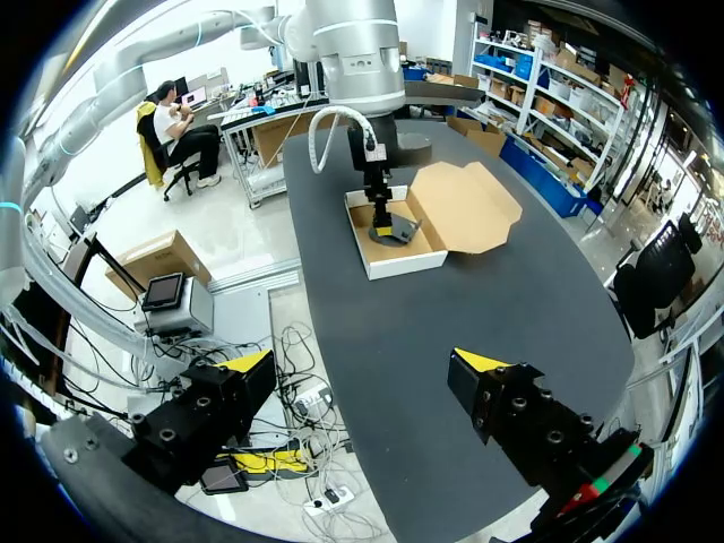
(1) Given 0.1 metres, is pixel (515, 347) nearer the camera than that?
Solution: No.
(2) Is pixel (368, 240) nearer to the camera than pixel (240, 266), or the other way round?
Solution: pixel (368, 240)
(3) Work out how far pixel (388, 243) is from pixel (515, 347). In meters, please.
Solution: 0.302
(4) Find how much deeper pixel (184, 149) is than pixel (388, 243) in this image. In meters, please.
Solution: 1.202
